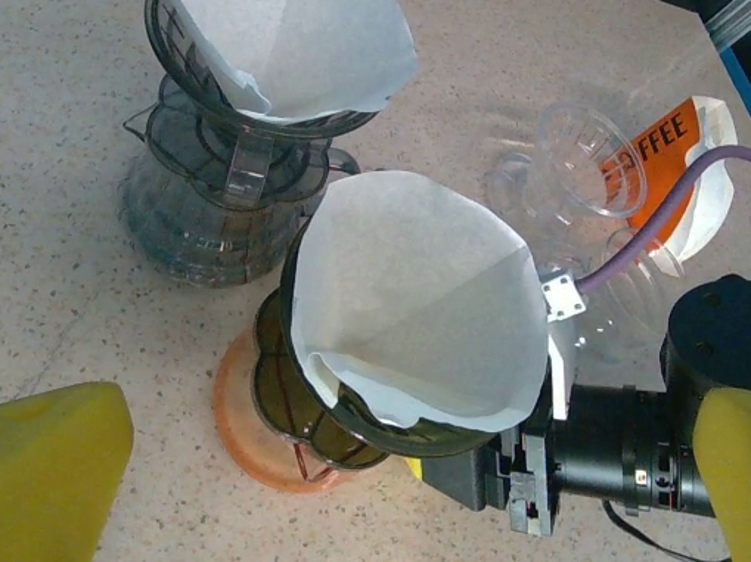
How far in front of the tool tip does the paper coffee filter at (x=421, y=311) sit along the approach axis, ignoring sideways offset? About 135 millimeters
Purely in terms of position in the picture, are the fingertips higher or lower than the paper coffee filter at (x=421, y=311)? Lower
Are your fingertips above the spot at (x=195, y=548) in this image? Yes
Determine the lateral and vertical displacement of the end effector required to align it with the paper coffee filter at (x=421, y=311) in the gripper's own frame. 4 millimeters to the right; 82 millimeters down
